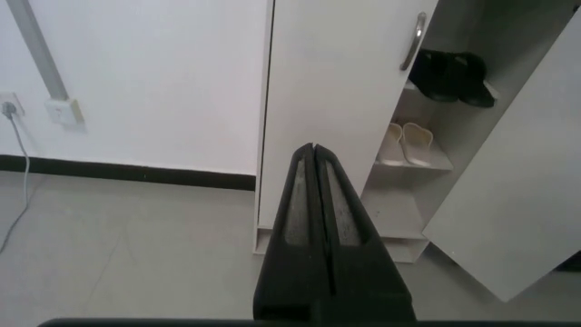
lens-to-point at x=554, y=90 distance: 0.582 meters.
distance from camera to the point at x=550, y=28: 0.576 meters.
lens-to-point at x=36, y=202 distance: 1.064 meters.
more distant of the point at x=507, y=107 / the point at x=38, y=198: The point at x=38, y=198.
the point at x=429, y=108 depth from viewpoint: 0.973 meters.
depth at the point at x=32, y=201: 1.066 meters.
